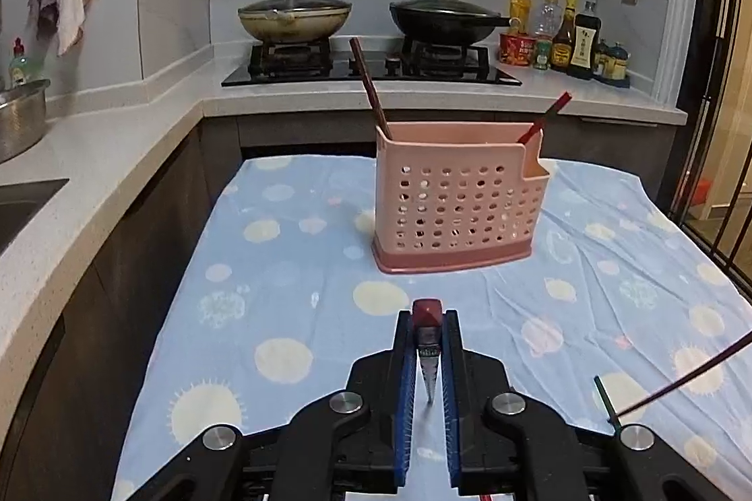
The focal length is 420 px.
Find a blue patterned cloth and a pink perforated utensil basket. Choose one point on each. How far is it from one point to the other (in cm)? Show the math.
Blue patterned cloth: pixel (282, 295), depth ≈ 38.5 cm
Pink perforated utensil basket: pixel (458, 192), depth ≈ 40.4 cm
Difference across the image ≈ 20.0 cm
Depth difference = 40.4 - 38.5 = 1.9 cm
Straight-line distance = sqrt(difference across the image^2 + depth difference^2) = sqrt(20.0^2 + 1.9^2) = 20.1 cm
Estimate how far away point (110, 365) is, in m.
0.39
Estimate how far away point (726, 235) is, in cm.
104.3
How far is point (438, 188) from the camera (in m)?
0.40
